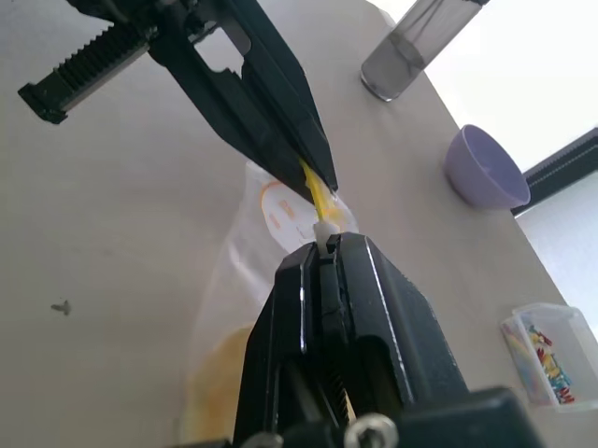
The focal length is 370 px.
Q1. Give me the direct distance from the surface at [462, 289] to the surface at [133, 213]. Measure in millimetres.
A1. 334 millimetres

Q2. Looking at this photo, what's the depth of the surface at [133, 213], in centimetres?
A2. 20.6 centimetres

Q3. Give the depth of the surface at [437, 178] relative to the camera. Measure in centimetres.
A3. 50.1 centimetres

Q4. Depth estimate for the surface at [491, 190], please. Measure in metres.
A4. 0.455 metres

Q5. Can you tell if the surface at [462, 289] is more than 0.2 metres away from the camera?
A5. Yes

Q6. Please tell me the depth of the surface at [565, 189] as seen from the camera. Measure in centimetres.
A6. 71.9 centimetres

